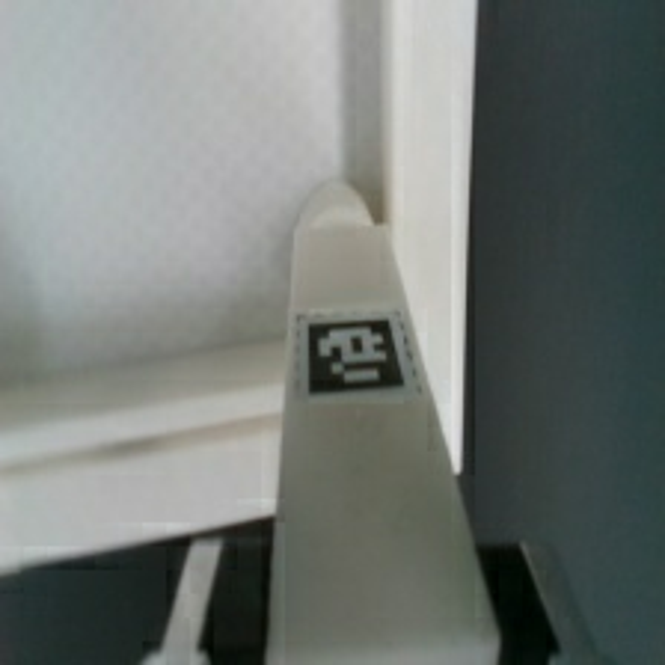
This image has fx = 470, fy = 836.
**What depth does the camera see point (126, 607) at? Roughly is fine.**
Around 22 cm.

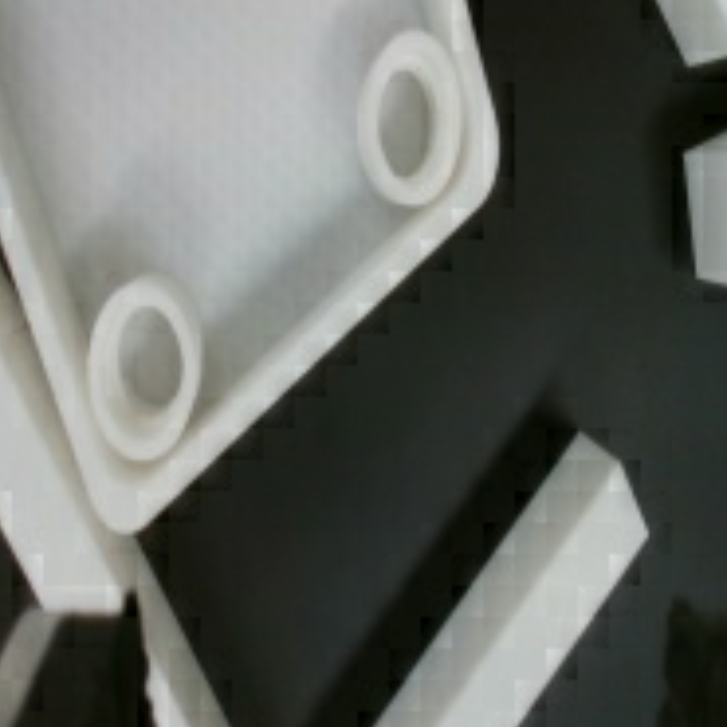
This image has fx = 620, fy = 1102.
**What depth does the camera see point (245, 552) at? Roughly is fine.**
Around 24 cm.

